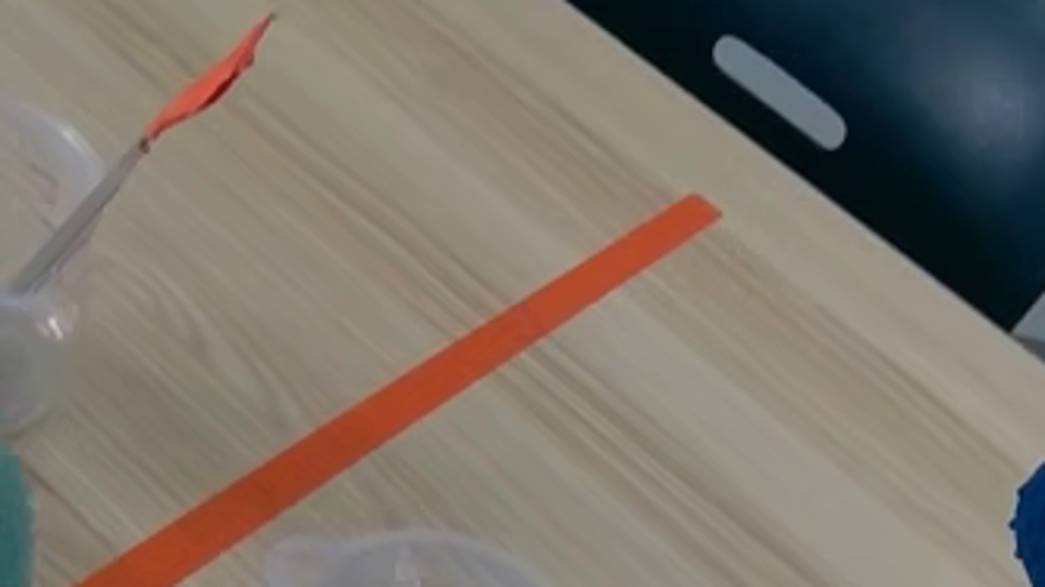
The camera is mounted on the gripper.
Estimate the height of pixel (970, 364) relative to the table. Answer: Its height is 0.000 m.
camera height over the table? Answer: The camera is at 0.381 m.
